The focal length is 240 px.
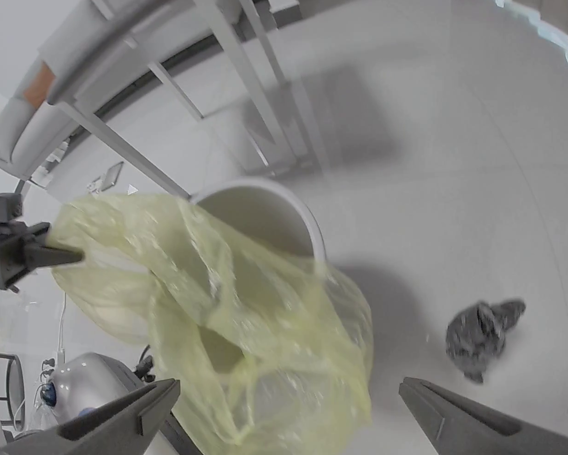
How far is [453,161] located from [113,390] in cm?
74.3

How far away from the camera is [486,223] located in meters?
0.372

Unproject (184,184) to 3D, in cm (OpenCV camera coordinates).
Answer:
(-30.9, -13.8, 71.6)

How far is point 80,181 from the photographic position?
1.138m

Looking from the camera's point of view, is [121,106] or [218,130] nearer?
[218,130]

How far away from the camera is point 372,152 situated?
52.3 cm

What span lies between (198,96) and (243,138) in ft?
1.508

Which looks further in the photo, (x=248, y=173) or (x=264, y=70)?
(x=264, y=70)

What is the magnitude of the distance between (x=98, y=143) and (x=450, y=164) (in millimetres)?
1783

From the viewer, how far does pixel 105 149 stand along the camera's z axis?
1.154m

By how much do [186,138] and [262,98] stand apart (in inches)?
20.80

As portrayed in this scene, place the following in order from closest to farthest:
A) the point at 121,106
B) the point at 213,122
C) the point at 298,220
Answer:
1. the point at 298,220
2. the point at 213,122
3. the point at 121,106

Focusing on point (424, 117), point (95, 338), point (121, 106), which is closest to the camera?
point (424, 117)

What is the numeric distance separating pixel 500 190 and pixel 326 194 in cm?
37.2

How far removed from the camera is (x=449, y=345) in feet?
0.839

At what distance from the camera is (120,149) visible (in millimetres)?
477

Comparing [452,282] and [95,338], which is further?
[95,338]

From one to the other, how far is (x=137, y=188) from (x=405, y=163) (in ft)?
2.893

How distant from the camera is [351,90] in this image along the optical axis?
2.099 ft

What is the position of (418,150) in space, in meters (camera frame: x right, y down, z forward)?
(0.296, -0.178, 0.486)

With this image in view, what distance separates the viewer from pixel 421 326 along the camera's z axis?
1.132 feet

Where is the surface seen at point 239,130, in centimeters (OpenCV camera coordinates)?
(-13.6, -30.3, 72.6)

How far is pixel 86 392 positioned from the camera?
234 mm
